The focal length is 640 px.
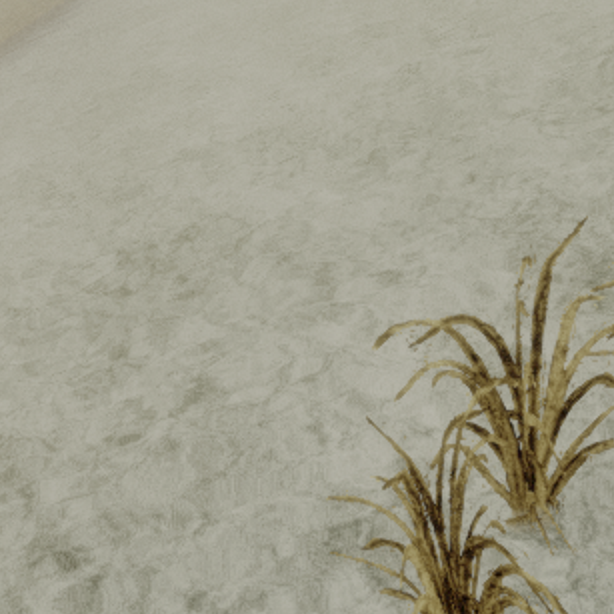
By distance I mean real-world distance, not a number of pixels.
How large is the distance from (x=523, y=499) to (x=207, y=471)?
1.87 metres

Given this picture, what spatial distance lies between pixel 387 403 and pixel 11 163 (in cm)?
729

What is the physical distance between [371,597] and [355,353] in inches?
66.4

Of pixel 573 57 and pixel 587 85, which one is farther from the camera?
pixel 573 57

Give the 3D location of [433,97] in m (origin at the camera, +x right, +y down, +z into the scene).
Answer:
(1.33, -2.31, 7.16)

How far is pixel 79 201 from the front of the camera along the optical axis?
743 centimetres

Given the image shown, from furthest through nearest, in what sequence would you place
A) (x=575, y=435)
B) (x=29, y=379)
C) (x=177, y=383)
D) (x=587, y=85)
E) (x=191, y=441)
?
(x=587, y=85)
(x=29, y=379)
(x=177, y=383)
(x=191, y=441)
(x=575, y=435)

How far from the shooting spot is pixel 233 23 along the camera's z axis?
1114 centimetres

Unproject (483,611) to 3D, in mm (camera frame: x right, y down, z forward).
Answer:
(585, 1041, 2359)

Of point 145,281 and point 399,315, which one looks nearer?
point 399,315

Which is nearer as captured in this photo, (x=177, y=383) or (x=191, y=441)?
(x=191, y=441)

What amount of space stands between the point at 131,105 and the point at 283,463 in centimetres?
718

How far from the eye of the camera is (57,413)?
4.80 metres

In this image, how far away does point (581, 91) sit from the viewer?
21.3 feet

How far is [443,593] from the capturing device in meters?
2.40

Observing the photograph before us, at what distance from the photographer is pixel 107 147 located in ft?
27.6

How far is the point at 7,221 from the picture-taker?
751 centimetres

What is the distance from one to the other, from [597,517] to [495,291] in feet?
5.73

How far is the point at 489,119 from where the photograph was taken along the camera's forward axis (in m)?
6.52

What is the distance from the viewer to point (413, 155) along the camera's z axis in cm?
636

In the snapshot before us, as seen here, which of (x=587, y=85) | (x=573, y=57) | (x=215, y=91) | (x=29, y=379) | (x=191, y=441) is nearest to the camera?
(x=191, y=441)

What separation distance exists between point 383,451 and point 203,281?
2.43 meters

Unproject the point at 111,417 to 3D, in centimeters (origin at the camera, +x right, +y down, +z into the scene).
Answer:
(-148, 81, 465)
